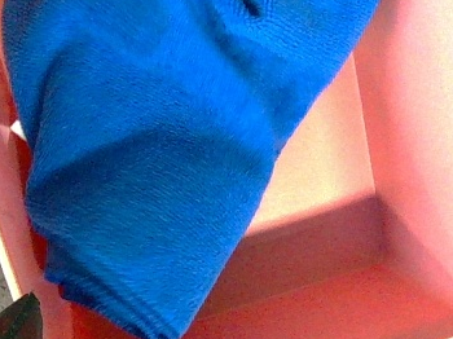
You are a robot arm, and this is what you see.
L/R of the bin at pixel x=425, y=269 w.r.t. gripper ... Right
distance, fingertips to the towel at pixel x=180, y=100 ... 16.1 cm
end effector to the bin axial ... 18.0 cm
